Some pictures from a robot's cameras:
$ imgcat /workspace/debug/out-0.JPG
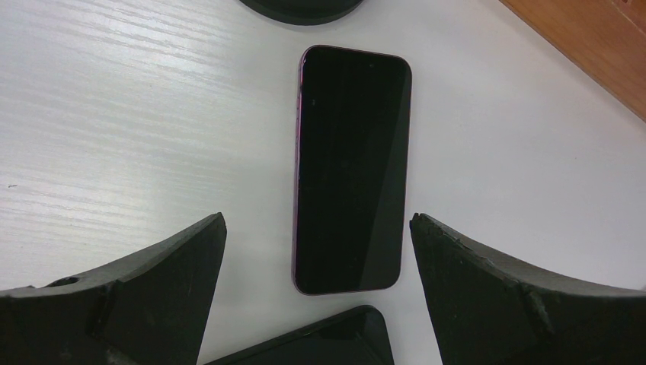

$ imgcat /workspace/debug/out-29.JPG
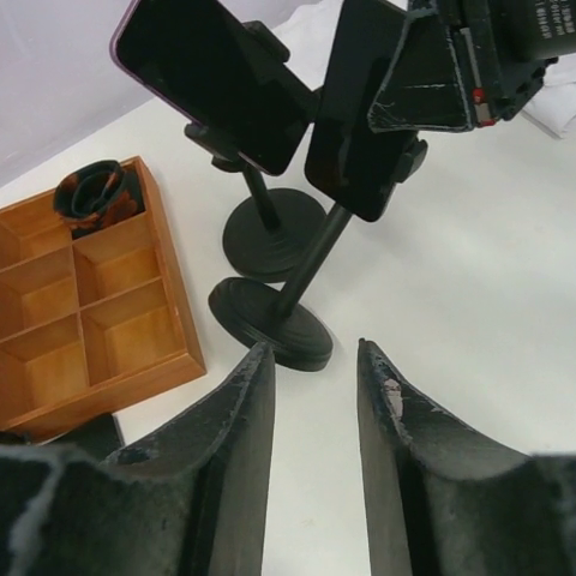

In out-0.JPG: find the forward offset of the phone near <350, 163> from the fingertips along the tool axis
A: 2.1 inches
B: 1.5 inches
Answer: A
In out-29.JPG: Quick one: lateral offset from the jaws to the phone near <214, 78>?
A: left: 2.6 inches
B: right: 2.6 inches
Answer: A
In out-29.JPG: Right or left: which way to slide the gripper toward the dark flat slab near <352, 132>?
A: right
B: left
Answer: A
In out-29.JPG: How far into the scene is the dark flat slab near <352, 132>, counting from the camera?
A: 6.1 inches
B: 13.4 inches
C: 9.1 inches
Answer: B
